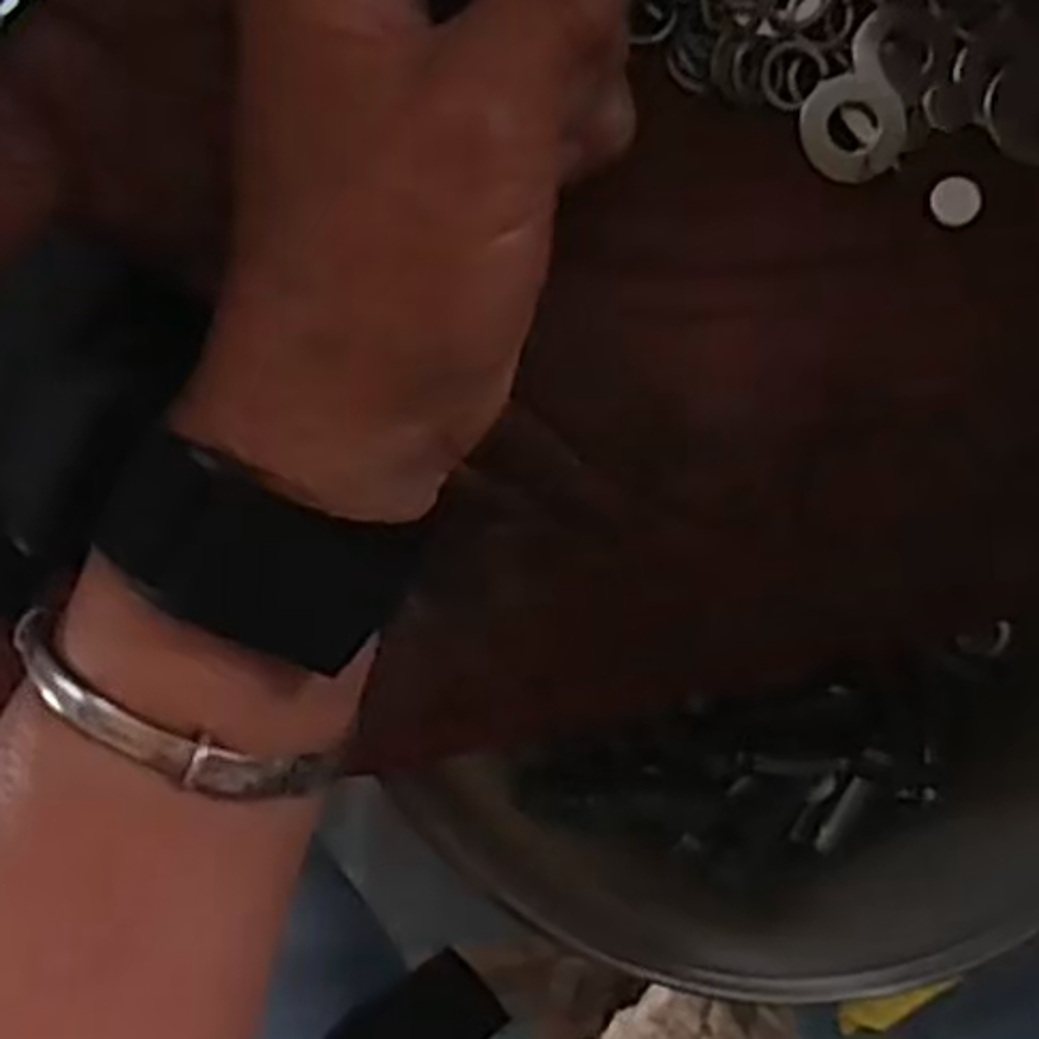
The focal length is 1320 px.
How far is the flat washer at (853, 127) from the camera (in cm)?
26.7
